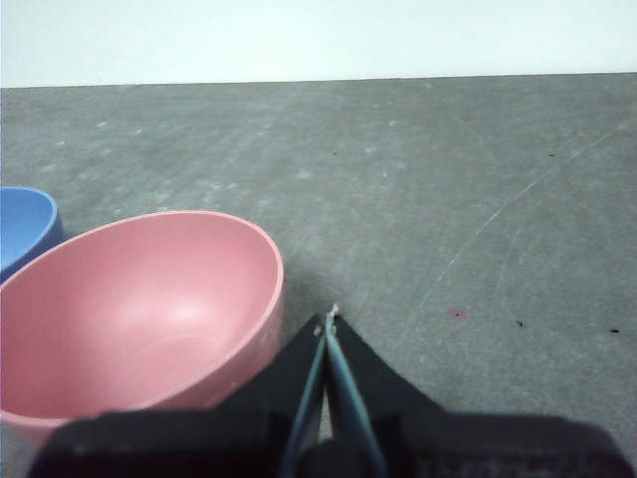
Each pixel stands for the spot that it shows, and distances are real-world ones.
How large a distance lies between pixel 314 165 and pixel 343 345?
1.310 feet

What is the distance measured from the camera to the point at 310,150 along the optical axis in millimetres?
524

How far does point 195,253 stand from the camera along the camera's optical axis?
11.20 inches

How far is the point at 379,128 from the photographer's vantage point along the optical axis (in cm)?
56.1

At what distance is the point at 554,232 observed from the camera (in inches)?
13.93

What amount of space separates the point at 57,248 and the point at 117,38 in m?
0.685

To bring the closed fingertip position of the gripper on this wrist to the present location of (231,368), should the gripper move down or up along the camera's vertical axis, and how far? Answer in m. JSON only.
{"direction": "down", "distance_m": 0.020}

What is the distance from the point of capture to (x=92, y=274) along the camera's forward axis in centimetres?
26.9

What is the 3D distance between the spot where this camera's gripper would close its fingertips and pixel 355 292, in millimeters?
196

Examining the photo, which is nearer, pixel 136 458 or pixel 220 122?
pixel 136 458

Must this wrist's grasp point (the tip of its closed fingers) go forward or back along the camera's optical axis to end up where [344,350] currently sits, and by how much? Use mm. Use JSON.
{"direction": "back", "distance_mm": 19}

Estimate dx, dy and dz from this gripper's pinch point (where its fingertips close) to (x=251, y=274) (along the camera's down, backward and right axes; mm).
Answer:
(-8, -137, -45)

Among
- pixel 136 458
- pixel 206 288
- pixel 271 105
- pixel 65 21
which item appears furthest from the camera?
pixel 65 21

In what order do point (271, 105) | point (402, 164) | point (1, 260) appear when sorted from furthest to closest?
point (271, 105) > point (402, 164) > point (1, 260)

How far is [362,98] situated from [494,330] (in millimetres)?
471

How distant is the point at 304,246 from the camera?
0.369m

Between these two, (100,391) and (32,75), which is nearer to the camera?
(100,391)

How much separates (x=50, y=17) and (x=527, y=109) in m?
0.814

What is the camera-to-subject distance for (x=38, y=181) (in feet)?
1.688

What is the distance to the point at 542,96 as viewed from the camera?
23.81 inches

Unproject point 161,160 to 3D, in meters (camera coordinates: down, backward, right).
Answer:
(-0.092, -0.537, -0.197)

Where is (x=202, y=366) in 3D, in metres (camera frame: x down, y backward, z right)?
(0.076, -0.265, -0.073)

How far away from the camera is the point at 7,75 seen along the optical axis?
884 mm

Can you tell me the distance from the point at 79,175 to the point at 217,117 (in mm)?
207

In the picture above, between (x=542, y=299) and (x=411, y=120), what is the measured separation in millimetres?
337

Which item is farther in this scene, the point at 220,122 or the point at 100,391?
the point at 220,122

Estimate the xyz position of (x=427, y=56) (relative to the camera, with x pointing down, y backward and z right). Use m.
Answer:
(-0.286, -0.711, 0.159)
